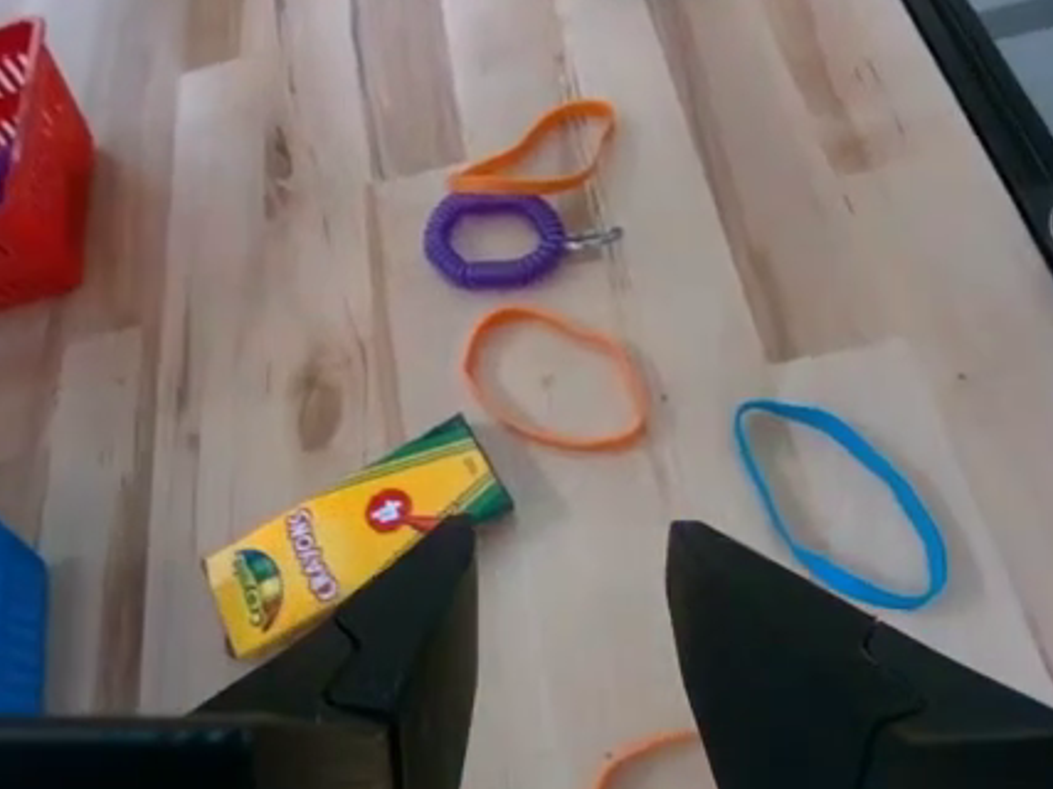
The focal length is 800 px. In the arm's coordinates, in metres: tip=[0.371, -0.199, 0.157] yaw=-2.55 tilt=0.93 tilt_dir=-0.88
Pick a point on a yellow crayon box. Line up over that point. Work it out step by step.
Yellow crayon box: pixel (358, 531)
Spot straight below the gripper: (601, 757)
Offset right in the image ≈ -0.071 m
Offset up in the image ≈ 0.067 m
Image right, in the arm's axes = (cos(yaw), sin(yaw)) = (cos(-2.55), sin(-2.55)) = (-0.830, -0.558)
Image up, in the arm's axes = (-sin(yaw), cos(yaw)) = (0.558, -0.830)
Move = offset right * image right + offset up * image up = -0.071 * (-0.830, -0.558) + 0.067 * (0.558, -0.830) = (0.096, -0.016) m
New position = tip + move = (0.371, -0.199) + (0.096, -0.016) = (0.467, -0.215) m
Distance to move = sqrt(0.096^2 + (-0.016)^2) = 0.097 m
Already lined up (within 0.02 m)? 0.097 >= 0.02, so no
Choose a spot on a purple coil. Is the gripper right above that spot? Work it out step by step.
Purple coil: pixel (501, 235)
Spot straight below the gripper: (601, 757)
Offset right in the image ≈ -0.025 m
Offset up in the image ≈ 0.184 m
Image right, in the arm's axes = (cos(yaw), sin(yaw)) = (cos(-2.55), sin(-2.55)) = (-0.830, -0.558)
Image up, in the arm's axes = (-sin(yaw), cos(yaw)) = (0.558, -0.830)
Move = offset right * image right + offset up * image up = -0.025 * (-0.830, -0.558) + 0.184 * (0.558, -0.830) = (0.123, -0.139) m
New position = tip + move = (0.371, -0.199) + (0.123, -0.139) = (0.494, -0.338) m
Distance to move = sqrt(0.123^2 + (-0.139)^2) = 0.186 m
Lined up (within 0.02 m)? 0.186 >= 0.02, so no
